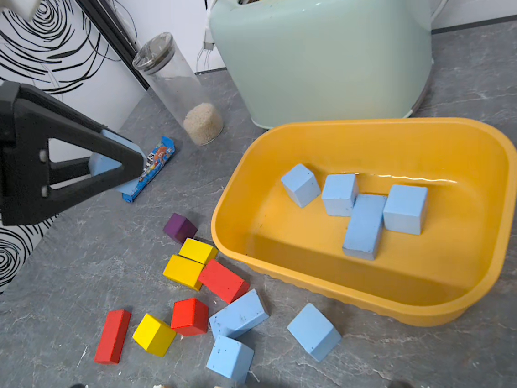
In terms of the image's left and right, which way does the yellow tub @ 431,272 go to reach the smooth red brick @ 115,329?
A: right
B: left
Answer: B
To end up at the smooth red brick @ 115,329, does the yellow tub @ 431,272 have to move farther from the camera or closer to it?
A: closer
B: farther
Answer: B
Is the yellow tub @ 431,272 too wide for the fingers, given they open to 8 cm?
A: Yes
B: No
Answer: A
